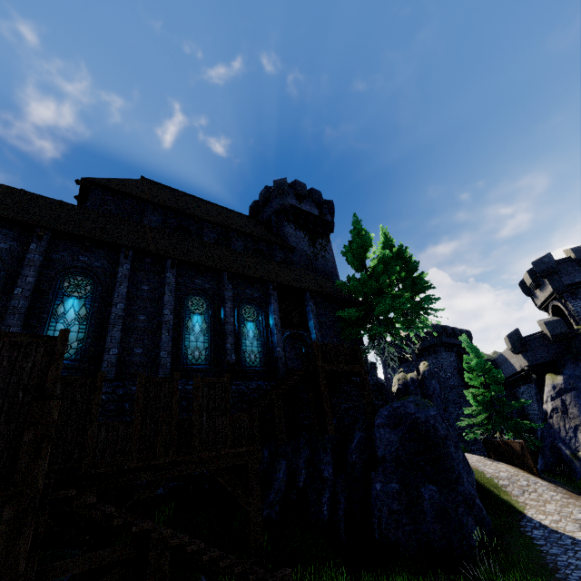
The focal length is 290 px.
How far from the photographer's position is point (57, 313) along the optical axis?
11094 millimetres

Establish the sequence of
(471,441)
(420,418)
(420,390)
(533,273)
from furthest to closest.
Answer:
(471,441) > (533,273) > (420,390) > (420,418)

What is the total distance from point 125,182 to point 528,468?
3333 cm

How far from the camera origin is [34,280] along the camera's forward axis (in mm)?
10773

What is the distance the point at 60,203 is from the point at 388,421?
1883cm

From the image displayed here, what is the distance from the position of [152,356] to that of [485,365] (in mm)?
27591

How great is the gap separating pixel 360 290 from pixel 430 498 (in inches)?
424

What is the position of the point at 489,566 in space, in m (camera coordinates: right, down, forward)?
(7.07, 9.78, 10.31)

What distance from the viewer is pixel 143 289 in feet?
44.0

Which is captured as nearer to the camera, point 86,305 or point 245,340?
point 86,305

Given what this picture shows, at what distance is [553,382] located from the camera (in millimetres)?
23906

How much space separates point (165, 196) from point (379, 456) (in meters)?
21.4

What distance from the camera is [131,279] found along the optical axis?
13273mm

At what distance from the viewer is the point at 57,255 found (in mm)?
11914

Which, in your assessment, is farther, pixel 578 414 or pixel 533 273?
pixel 533 273

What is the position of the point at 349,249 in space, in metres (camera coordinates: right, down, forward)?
(4.06, -2.82, 19.86)

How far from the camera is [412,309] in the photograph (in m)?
22.4

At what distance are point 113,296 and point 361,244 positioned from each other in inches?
594

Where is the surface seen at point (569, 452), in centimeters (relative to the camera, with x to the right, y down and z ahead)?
(2001, 1162, 2083)

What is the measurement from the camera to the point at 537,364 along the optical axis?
1041 inches

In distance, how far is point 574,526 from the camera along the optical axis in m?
13.1

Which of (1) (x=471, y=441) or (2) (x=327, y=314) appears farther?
(1) (x=471, y=441)

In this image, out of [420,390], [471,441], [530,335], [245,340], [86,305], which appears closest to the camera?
[86,305]
